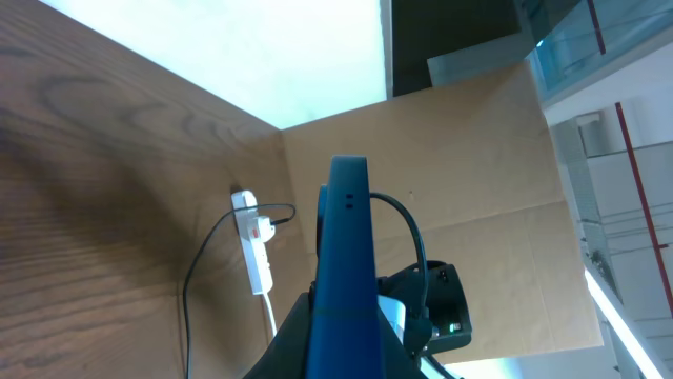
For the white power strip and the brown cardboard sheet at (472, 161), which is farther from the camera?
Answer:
Probably the brown cardboard sheet.
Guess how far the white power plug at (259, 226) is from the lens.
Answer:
Estimated at 0.657 m.
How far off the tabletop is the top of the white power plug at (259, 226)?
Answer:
It reaches 0.059 m.
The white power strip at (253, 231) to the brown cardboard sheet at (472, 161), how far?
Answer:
About 0.661 m apart.
